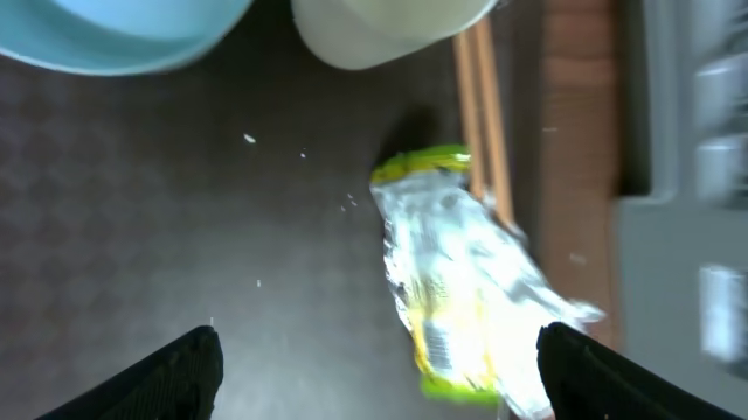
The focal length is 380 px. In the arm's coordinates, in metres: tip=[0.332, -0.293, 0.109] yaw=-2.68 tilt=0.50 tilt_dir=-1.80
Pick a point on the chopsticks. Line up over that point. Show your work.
Chopsticks: pixel (482, 105)
Where the gripper would land: (304, 258)
Offset right in the image: about 0.098 m
Offset up in the image: about 0.085 m
Image right, in the arm's axes = (cos(yaw), sin(yaw)) = (cos(-2.68), sin(-2.68)) = (-0.895, -0.445)
Image up, in the arm's axes = (-sin(yaw), cos(yaw)) = (0.445, -0.895)
Move = offset right * image right + offset up * image up = 0.098 * (-0.895, -0.445) + 0.085 * (0.445, -0.895) = (-0.050, -0.120) m
Target = tip + move = (0.332, -0.293) + (-0.050, -0.120) = (0.282, -0.413) m
Length of the move = sqrt((-0.050)^2 + (-0.120)^2) = 0.130 m
Already lined up (within 0.02 m)? 0.130 >= 0.02, so no
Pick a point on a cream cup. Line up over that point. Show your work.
Cream cup: pixel (386, 28)
Where the gripper would land: (304, 258)
Offset right in the image: about 0.012 m
Offset up in the image: about 0.089 m
Image right, in the arm's axes = (cos(yaw), sin(yaw)) = (cos(-2.68), sin(-2.68)) = (-0.895, -0.445)
Image up, in the arm's axes = (-sin(yaw), cos(yaw)) = (0.445, -0.895)
Move = offset right * image right + offset up * image up = 0.012 * (-0.895, -0.445) + 0.089 * (0.445, -0.895) = (0.029, -0.085) m
Target = tip + move = (0.332, -0.293) + (0.029, -0.085) = (0.361, -0.378) m
Length of the move = sqrt(0.029^2 + (-0.085)^2) = 0.090 m
Already lined up (within 0.02 m)? 0.090 >= 0.02, so no
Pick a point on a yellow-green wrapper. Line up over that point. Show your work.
Yellow-green wrapper: pixel (450, 291)
Where the gripper would land: (304, 258)
Offset right in the image: about 0.067 m
Offset up in the image: about -0.013 m
Image right, in the arm's axes = (cos(yaw), sin(yaw)) = (cos(-2.68), sin(-2.68)) = (-0.895, -0.445)
Image up, in the arm's axes = (-sin(yaw), cos(yaw)) = (0.445, -0.895)
Move = offset right * image right + offset up * image up = 0.067 * (-0.895, -0.445) + (-0.013) * (0.445, -0.895) = (-0.066, -0.018) m
Target = tip + move = (0.332, -0.293) + (-0.066, -0.018) = (0.266, -0.311) m
Length of the move = sqrt((-0.066)^2 + (-0.018)^2) = 0.068 m
Already lined up (within 0.02 m)? 0.068 >= 0.02, so no
